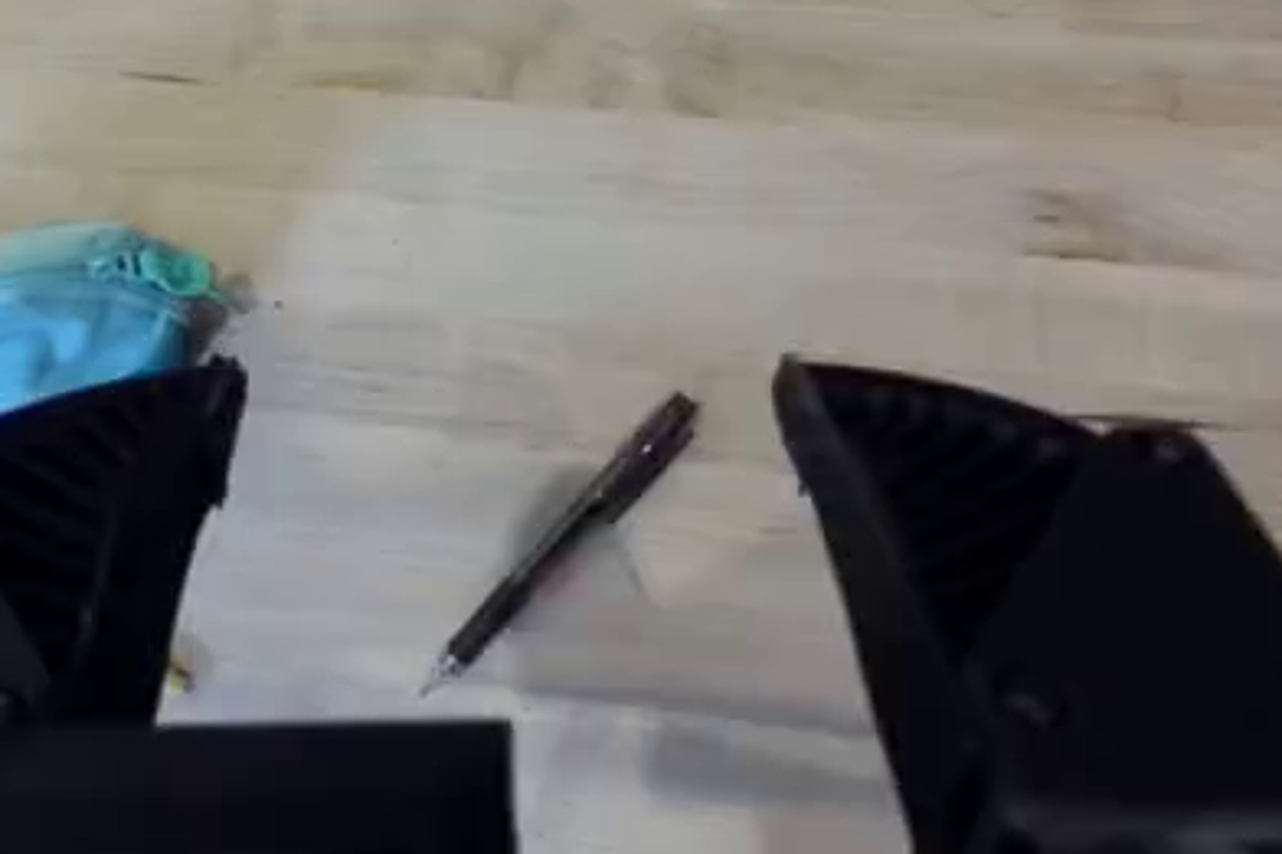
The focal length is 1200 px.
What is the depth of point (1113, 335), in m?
0.440
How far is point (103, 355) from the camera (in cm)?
45.2
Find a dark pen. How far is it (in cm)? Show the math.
Location: (662, 433)
Edge pixels: (441, 683), (692, 403)
Apparent span = sqrt((692 - 441)^2 + (683 - 403)^2) = 376 px
Physical span ≈ 14.0 cm
Depth = focal length * physical span / apparent span = 1200 * 14.0 / 376 = 44.7 cm
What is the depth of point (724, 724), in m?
0.429
